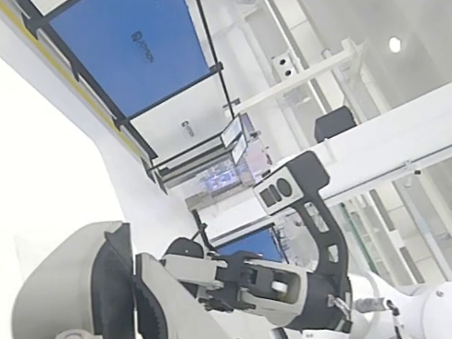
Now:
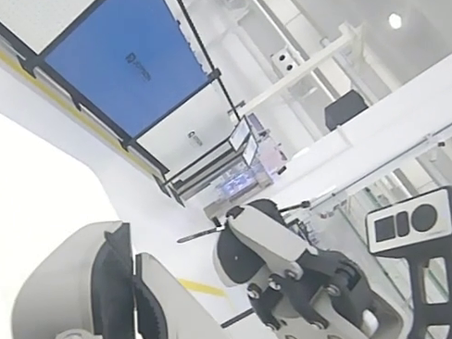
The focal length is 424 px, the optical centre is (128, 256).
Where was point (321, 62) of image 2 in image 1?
[319, 73]
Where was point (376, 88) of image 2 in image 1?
[367, 108]
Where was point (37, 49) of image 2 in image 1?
[43, 10]
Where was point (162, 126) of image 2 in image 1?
[157, 110]
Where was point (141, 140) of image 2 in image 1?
[134, 121]
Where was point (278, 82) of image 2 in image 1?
[275, 86]
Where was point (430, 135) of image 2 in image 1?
[408, 162]
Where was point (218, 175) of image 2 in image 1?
[204, 169]
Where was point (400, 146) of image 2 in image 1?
[380, 168]
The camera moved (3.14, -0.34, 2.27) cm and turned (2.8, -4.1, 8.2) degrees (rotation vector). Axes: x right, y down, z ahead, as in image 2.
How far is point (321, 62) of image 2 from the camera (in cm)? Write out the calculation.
Same point in image 1: (319, 73)
Lens distortion: small
With the camera's turn undone = (319, 73) rotated by (-2.8, 4.1, -8.2) degrees = (325, 64)
Shift in x = 325 - 321 = 4 px, too small to triangulate
Depth by eye ~ 456.5 cm
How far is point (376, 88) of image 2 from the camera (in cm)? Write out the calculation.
Same point in image 1: (367, 108)
Lens distortion: small
With the camera's turn undone = (367, 108) rotated by (-2.8, 4.1, -8.2) degrees = (381, 90)
Shift in x = 381 - 376 = 5 px, too small to triangulate
Depth by eye ~ 454.8 cm
